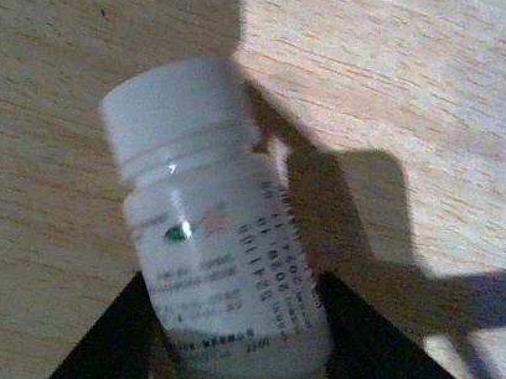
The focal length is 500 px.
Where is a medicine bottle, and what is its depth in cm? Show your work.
Location: (212, 250)
Edge pixels: (137, 256), (289, 207)
Apparent size = √((289 - 137)² + (256 - 207)²) = 160 px
True size ≈ 2.8 cm
Distance = focal length · true size / apparent size = 500 · 2.8 / 160 = 8.8 cm
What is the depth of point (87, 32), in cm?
10.8
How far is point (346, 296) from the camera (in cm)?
8.8
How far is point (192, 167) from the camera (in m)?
0.082
